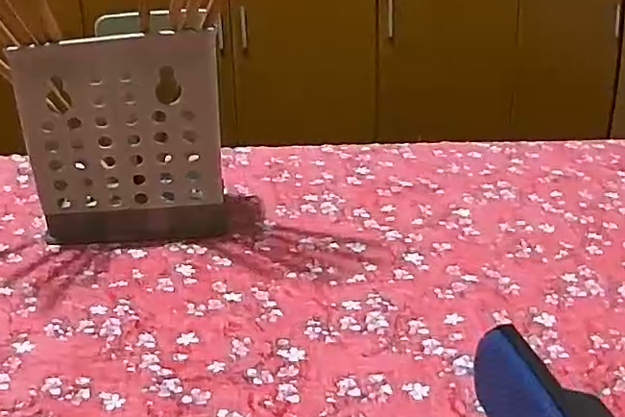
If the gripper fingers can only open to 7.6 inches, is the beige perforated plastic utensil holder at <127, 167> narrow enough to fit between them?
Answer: Yes
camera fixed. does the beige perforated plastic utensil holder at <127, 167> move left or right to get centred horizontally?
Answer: Right
